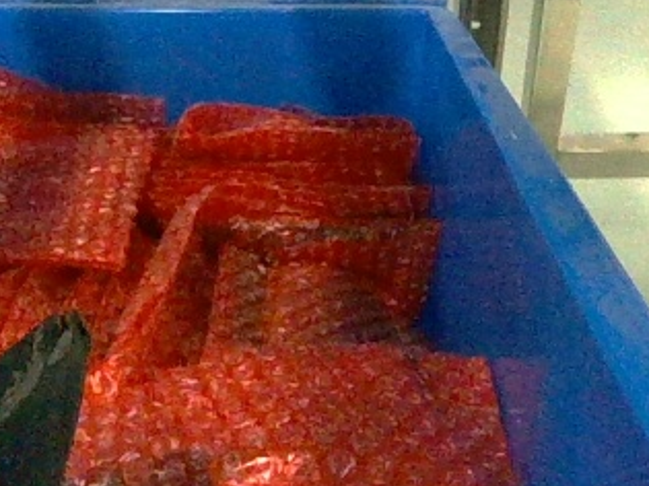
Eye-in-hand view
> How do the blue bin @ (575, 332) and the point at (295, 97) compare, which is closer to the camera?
Looks like the blue bin @ (575, 332).
